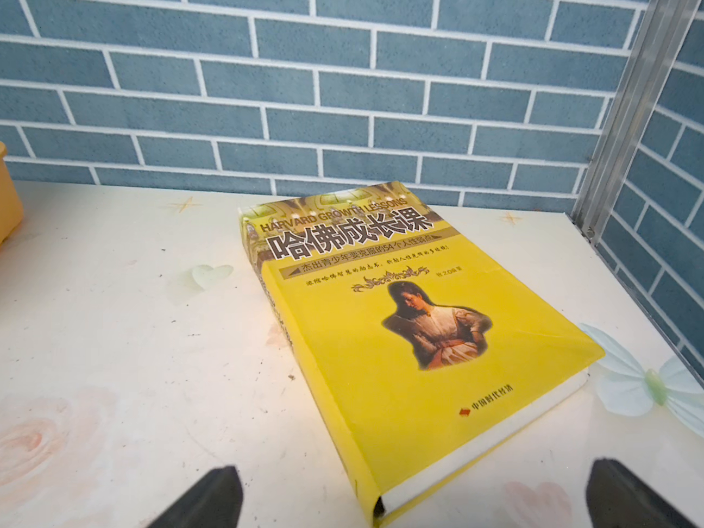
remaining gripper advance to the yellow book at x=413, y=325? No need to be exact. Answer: ~140 mm
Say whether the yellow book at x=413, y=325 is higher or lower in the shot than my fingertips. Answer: higher
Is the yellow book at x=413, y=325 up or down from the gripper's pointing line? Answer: down
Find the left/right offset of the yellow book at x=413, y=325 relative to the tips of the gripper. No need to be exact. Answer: 5 mm to the right
